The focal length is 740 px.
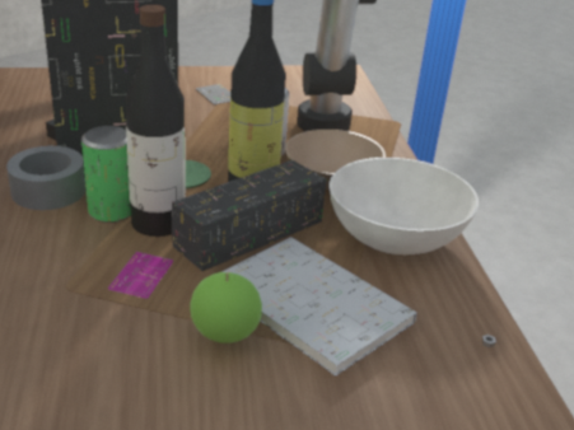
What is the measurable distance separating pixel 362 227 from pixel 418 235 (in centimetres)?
6.9

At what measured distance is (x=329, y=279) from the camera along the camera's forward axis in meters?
0.919

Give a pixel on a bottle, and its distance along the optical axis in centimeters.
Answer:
[257, 94], 100.1 centimeters

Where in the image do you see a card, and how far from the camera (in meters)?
(140, 275), 0.920 meters

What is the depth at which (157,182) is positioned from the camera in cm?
95.3

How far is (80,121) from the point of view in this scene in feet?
3.628

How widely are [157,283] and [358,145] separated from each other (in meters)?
0.442

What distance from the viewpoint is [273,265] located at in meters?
0.936

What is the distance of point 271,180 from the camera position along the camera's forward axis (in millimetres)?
1009

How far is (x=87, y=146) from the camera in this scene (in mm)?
961

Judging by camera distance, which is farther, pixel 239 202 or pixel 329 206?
pixel 329 206

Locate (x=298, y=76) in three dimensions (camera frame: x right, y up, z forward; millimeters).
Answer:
(22, 282, 1531)

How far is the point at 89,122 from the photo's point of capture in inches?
43.73

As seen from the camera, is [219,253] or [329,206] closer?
[219,253]

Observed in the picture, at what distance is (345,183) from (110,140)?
33.3cm

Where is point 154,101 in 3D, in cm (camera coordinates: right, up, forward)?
(-16.2, 14.0, 89.9)

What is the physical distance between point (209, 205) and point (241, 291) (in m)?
0.181

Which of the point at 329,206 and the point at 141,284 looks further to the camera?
the point at 329,206

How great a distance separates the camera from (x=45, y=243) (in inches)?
38.08
